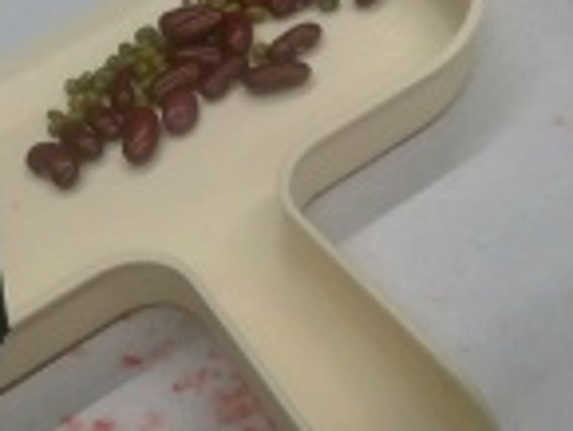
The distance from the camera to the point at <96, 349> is 17.7cm.
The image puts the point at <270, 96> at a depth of 21.3cm.
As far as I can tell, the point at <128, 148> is 20.4cm from the camera.
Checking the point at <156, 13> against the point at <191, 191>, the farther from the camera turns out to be the point at <156, 13>.
